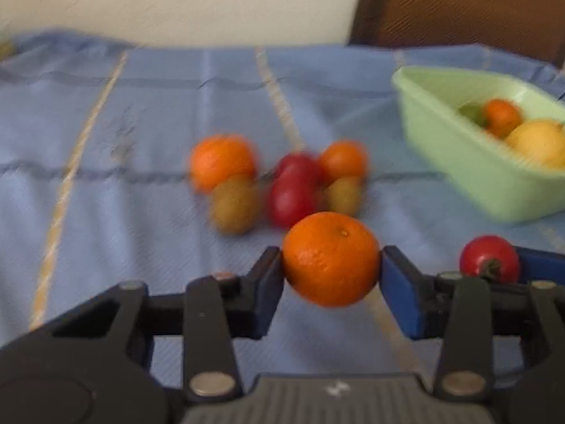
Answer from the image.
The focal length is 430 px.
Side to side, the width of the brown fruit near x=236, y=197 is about 2.7 centimetres.
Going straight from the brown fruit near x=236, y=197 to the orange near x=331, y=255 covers 9.0 centimetres.
